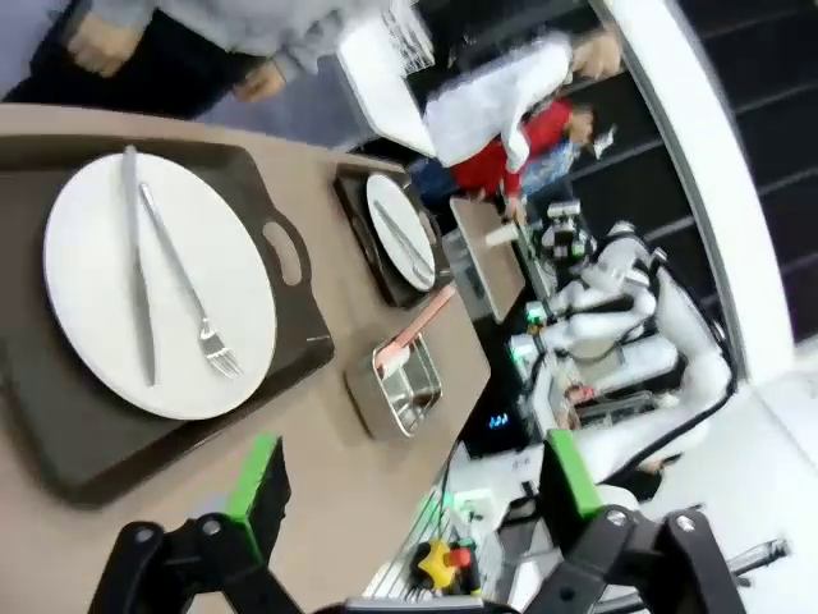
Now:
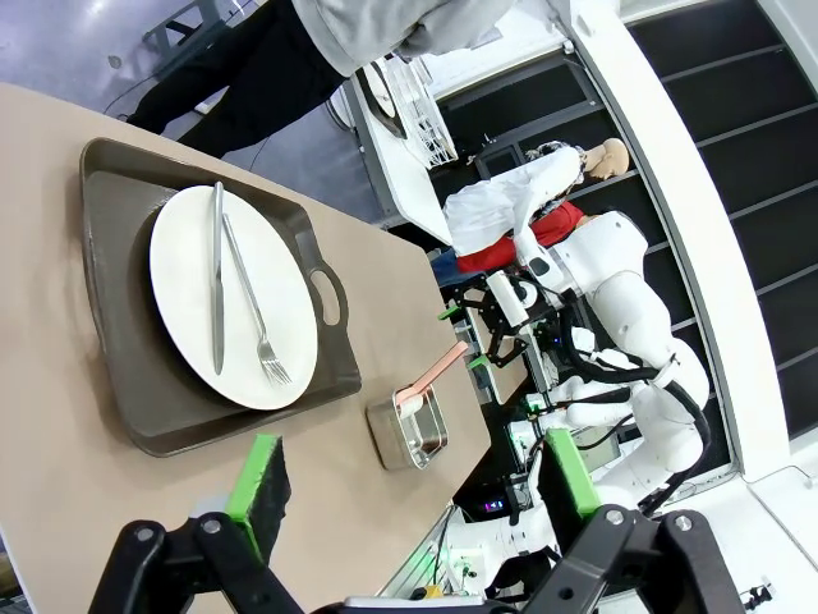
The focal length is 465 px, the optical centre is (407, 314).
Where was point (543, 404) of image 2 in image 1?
[544, 315]
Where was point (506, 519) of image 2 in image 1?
[511, 451]
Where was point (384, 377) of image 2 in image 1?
[362, 331]
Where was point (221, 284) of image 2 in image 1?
[143, 274]
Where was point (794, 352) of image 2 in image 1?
[798, 253]
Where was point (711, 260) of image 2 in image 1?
[708, 158]
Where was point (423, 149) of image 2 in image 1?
[397, 56]
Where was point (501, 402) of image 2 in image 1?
[499, 319]
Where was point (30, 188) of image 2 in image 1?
out of view
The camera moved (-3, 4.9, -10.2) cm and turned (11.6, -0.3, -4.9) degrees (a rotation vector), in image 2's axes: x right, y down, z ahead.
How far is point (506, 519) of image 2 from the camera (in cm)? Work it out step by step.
Match in image 1: (511, 451)
Lens distortion: too large to triangulate
Estimated depth ≈ 106.2 cm
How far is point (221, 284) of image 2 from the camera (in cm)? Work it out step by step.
Match in image 1: (143, 274)
Lens distortion: too large to triangulate
Estimated depth ≈ 45.4 cm
